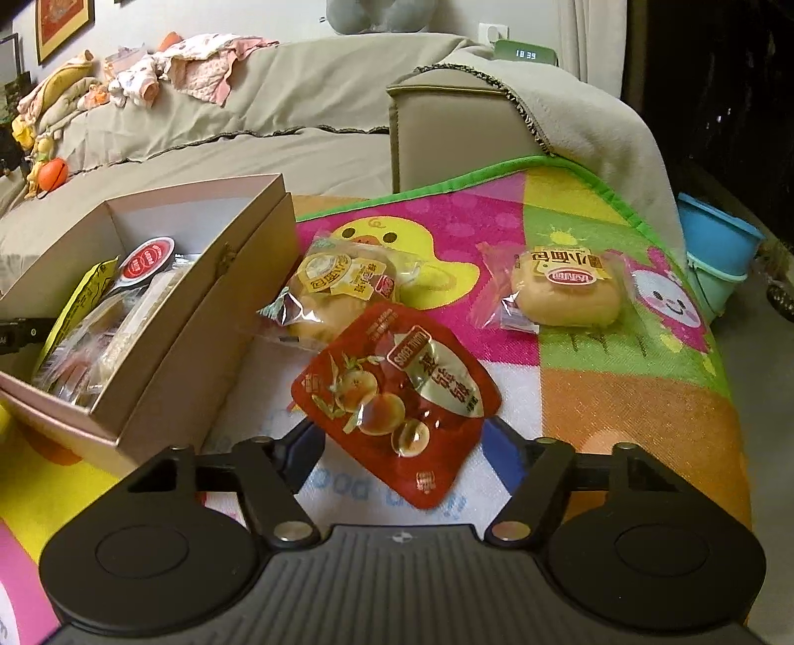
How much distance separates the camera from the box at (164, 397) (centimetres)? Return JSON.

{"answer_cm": 13.0}

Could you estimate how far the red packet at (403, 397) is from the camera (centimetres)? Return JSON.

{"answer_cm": 15.7}

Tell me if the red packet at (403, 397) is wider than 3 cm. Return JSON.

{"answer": true}

